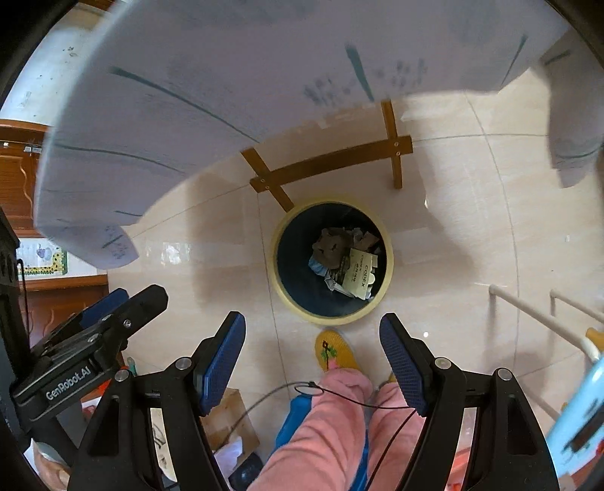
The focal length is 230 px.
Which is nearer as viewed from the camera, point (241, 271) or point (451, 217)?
point (451, 217)

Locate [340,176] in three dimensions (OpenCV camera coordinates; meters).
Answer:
(0.079, -0.206, 0.566)

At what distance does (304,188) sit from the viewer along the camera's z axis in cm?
59.7

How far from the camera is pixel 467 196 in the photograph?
46.4cm

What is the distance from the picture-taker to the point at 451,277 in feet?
1.57

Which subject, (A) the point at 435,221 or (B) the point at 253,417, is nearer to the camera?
(A) the point at 435,221

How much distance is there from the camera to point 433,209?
49.4 centimetres

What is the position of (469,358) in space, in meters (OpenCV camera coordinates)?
(0.416, 0.264, 0.455)

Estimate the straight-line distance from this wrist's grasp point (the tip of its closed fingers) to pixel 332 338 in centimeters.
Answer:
46.5

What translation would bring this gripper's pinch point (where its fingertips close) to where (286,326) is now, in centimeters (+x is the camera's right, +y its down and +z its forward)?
(-6.3, 15.4, 48.8)

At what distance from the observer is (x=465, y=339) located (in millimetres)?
463

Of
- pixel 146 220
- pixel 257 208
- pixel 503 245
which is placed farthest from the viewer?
pixel 146 220

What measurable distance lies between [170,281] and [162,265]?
0.272ft

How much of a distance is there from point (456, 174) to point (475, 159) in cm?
7.8

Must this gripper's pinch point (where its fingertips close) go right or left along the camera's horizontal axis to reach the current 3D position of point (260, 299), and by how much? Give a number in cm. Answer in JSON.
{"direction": "left", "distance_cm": 13.9}

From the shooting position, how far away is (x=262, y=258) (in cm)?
63.9

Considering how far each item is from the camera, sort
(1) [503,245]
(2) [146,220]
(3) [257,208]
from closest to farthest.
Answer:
(1) [503,245]
(3) [257,208]
(2) [146,220]

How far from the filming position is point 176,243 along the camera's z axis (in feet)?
2.50

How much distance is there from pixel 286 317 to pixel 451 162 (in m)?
0.60

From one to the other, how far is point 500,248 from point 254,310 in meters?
0.69

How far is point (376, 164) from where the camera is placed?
1.758ft

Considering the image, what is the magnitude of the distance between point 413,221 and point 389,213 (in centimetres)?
6.3

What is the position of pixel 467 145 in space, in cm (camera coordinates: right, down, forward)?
(41.8, -29.5, 45.7)

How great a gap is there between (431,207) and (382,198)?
124 mm

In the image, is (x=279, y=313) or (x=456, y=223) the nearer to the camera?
(x=456, y=223)

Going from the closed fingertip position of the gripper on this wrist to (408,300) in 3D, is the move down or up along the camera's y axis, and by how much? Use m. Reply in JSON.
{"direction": "down", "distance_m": 0.068}

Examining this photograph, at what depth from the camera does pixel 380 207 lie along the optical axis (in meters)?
0.54
